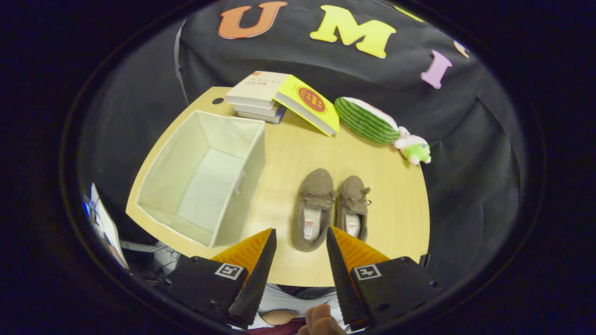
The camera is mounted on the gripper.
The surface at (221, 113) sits 50.4 cm from the camera.
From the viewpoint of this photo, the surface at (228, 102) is 41.4 cm away.
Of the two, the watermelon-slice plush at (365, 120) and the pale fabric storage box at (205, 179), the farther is the watermelon-slice plush.
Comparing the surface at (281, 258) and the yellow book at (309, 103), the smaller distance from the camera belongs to the surface at (281, 258).
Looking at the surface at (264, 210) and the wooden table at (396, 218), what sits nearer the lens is the surface at (264, 210).
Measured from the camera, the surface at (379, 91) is 61.6 cm away.
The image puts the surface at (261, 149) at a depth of 33.1 cm.
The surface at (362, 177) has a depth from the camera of 49.8 cm.
